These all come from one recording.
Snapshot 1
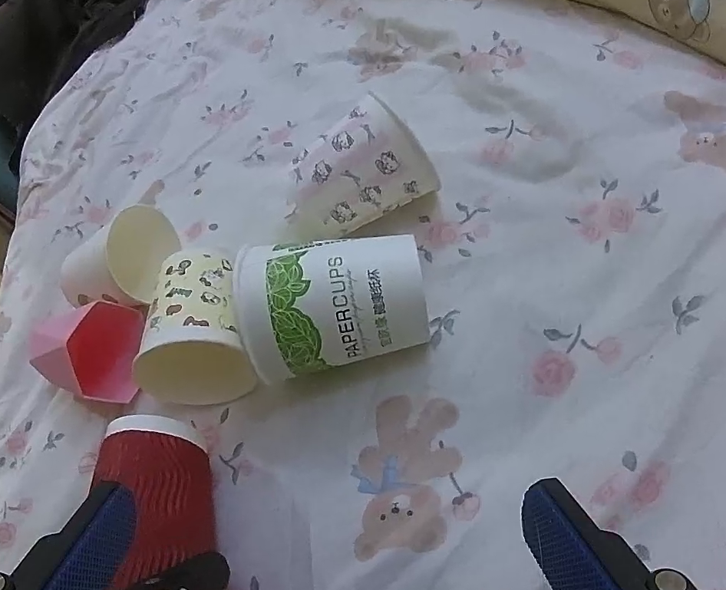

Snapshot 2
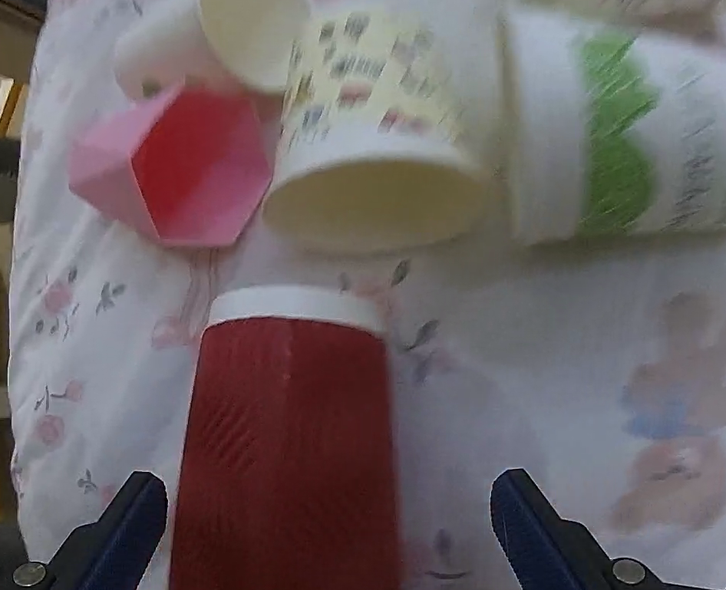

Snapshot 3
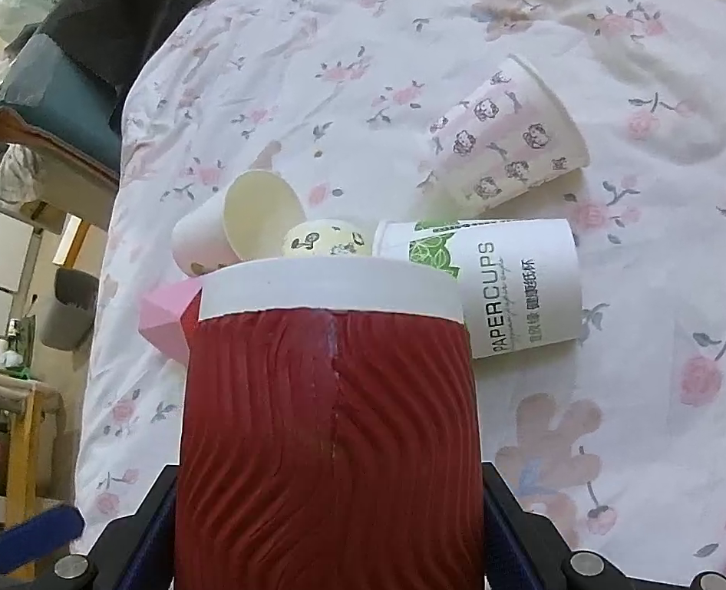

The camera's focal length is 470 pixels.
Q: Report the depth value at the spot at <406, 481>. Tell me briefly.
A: I'd estimate 7.4 cm.
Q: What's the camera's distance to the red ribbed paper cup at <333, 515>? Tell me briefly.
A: I'd say 6.9 cm.
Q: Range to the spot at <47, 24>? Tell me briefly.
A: 51.8 cm.
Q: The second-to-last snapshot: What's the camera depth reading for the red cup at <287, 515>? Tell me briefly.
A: It's roughly 10.7 cm from the lens.
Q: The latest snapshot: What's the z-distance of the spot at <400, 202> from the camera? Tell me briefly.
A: Somewhere near 29.1 cm.
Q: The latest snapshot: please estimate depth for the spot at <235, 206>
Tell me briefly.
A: 27.5 cm, roughly.
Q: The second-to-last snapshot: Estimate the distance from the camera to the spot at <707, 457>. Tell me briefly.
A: Depth: 11.5 cm.
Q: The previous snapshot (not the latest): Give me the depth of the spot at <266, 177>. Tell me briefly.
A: That's 19.9 cm.
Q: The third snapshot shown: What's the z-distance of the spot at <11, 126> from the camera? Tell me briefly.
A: The camera is 45.3 cm from the spot at <11, 126>.
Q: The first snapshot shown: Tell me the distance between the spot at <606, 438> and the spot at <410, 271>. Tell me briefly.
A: Around 11.3 cm.
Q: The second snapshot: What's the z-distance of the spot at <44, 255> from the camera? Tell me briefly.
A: About 24.8 cm.
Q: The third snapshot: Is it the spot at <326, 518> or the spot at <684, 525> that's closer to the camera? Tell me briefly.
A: The spot at <326, 518>.
